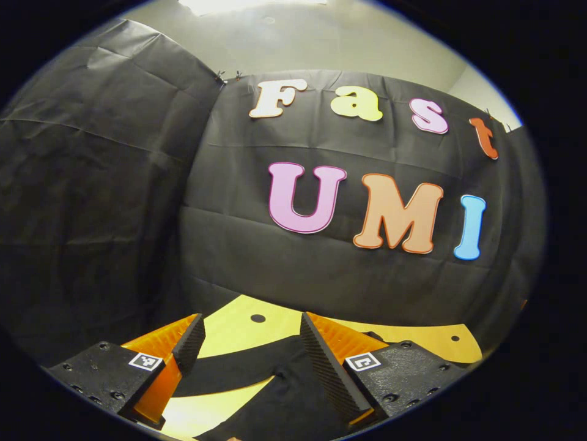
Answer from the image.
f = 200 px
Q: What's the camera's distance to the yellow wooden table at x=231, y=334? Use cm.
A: approx. 43.1 centimeters
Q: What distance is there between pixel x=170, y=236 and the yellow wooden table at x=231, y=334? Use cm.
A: approx. 58.9 centimeters
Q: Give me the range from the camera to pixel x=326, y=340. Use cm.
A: approx. 9.7 centimeters
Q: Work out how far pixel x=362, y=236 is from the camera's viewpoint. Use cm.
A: approx. 67.6 centimeters
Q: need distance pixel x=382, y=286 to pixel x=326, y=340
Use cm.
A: approx. 65.7 centimeters
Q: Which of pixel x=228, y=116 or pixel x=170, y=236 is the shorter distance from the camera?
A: pixel x=170, y=236
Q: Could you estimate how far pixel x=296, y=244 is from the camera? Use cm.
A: approx. 72.8 centimeters
